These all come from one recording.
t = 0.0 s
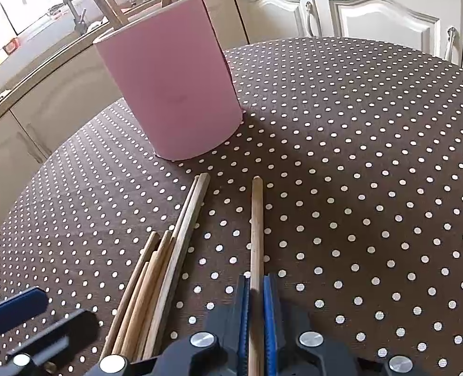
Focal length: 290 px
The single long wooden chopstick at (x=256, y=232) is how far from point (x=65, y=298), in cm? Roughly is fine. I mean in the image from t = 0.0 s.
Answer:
It's about 14 cm.
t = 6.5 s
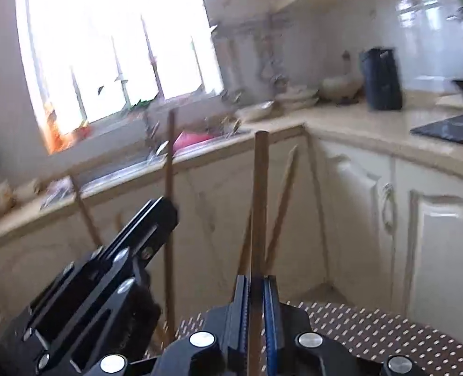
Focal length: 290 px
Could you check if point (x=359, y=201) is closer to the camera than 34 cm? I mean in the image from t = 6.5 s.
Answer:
No
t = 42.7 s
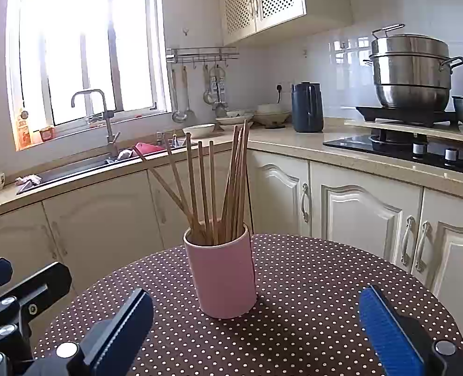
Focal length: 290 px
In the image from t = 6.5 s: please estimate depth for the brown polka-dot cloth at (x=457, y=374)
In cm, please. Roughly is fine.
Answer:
Close to 17 cm.
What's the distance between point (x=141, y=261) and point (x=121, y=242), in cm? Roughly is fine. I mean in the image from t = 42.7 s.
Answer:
They're about 62 cm apart.
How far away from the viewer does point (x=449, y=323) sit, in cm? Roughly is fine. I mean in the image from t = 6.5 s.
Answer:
Close to 51 cm.
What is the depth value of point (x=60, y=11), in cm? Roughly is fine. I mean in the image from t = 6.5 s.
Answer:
Its depth is about 118 cm.
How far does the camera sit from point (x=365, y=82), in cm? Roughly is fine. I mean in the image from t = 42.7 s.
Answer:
Somewhere near 128 cm.
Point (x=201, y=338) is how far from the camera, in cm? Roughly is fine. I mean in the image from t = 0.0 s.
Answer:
That's 8 cm.
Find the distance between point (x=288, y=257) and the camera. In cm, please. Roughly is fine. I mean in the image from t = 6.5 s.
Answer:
Approximately 111 cm.
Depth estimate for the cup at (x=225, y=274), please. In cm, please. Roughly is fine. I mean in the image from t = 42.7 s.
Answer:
The depth is 34 cm.
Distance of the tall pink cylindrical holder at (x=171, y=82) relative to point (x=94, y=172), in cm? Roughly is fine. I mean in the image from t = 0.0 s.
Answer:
Around 14 cm.
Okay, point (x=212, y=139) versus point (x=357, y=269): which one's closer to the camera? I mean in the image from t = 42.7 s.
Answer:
Point (x=357, y=269), I think.
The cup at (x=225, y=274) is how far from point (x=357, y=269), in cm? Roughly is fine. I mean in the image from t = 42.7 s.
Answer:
Around 22 cm, point to point.
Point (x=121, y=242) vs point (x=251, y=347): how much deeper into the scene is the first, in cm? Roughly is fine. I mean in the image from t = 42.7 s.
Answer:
It's 79 cm farther away.
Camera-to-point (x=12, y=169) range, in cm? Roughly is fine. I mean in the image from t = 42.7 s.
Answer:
Maybe 126 cm.
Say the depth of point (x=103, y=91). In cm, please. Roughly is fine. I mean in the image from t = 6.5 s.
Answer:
Depth: 111 cm.
